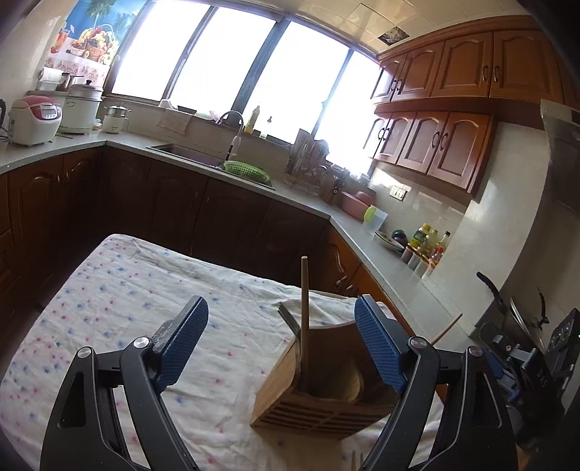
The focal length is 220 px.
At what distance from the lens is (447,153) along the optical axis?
81.7 centimetres

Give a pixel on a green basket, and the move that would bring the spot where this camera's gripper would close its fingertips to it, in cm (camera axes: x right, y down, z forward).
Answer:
(247,170), offset (-18.0, -41.2, 108.3)

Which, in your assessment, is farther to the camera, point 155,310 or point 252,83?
point 252,83

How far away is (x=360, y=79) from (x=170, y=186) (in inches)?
71.24

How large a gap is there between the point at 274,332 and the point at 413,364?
346mm

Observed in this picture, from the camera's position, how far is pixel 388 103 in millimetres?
1229

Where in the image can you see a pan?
[512, 324]

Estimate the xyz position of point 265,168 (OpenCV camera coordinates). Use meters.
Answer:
(-0.098, -0.513, 1.604)

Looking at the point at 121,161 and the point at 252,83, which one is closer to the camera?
the point at 121,161

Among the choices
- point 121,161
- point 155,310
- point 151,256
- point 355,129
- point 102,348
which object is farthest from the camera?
point 355,129

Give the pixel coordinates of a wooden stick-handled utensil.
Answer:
[303, 319]

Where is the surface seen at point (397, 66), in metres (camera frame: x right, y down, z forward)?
(0.890, -1.285, 1.127)

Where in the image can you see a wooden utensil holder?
(319, 399)

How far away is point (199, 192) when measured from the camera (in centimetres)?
112.8

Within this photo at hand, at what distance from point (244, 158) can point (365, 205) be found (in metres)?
0.93

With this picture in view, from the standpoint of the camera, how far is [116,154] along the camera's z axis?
37.54 inches

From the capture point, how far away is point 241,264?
133.8 centimetres

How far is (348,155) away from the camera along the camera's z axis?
1.82m

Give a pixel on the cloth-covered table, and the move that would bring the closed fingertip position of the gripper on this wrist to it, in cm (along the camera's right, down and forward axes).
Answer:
(127, 308), offset (-23.6, 7.5, 14.8)

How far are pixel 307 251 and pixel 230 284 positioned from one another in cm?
93.5

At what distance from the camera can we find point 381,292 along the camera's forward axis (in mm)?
696

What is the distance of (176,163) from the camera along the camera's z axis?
3.409ft
